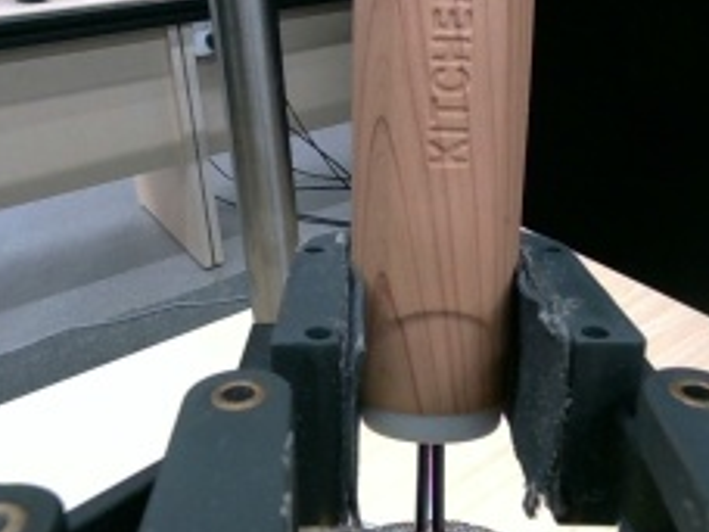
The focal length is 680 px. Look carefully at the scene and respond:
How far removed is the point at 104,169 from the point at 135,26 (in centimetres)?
39.6

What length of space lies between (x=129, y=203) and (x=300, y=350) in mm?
2542

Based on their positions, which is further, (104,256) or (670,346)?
(104,256)

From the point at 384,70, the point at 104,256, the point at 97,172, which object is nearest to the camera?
the point at 384,70

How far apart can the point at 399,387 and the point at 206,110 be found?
5.672 ft

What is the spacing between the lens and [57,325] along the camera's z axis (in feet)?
5.980

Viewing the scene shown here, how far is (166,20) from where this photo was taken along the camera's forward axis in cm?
147.7

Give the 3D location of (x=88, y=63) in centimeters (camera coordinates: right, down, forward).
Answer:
(-61.5, -46.9, 156.0)

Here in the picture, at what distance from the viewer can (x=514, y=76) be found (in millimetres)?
87

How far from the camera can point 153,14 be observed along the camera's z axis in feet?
4.766

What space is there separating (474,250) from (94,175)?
1725 millimetres

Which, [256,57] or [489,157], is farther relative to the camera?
[256,57]

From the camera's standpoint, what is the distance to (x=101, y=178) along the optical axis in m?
1.684

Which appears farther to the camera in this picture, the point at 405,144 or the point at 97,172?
the point at 97,172

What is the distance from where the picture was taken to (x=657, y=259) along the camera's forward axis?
3.503 feet

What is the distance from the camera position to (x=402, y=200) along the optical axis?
90mm

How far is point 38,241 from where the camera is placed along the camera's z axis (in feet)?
7.355

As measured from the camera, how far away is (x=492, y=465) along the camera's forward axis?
43.7cm

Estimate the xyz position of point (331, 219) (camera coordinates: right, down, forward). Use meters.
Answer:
(-0.072, -0.148, 2.129)

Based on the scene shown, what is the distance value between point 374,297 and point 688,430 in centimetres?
4.3

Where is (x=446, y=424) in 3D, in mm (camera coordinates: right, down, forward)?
(13, 22, 94)

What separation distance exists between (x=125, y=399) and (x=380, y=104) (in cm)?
47.3

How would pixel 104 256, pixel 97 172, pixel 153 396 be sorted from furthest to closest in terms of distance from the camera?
1. pixel 104 256
2. pixel 97 172
3. pixel 153 396
